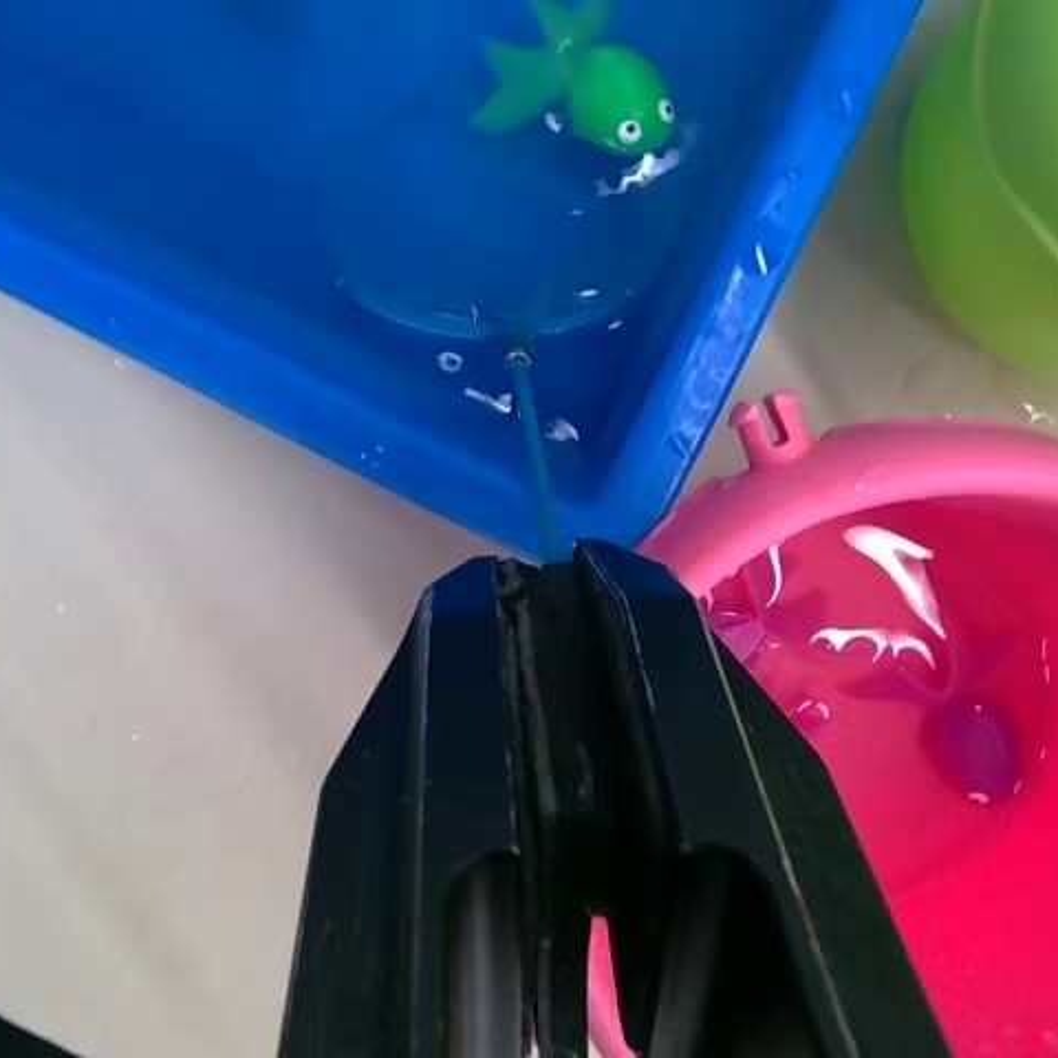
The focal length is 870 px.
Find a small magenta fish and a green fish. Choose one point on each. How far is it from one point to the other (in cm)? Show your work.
Small magenta fish: pixel (970, 750), depth ≈ 17.3 cm
Green fish: pixel (600, 95), depth ≈ 16.2 cm
Difference in the image plane ≈ 14.8 cm
Depth difference = 17.3 - 16.2 = 1.1 cm
Distance = sqrt(difference in the image plane^2 + depth difference^2) = sqrt(14.8^2 + 1.1^2) = 14.8 cm
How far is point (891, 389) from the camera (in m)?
0.177
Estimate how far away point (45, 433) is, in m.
0.186
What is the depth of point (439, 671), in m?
0.067
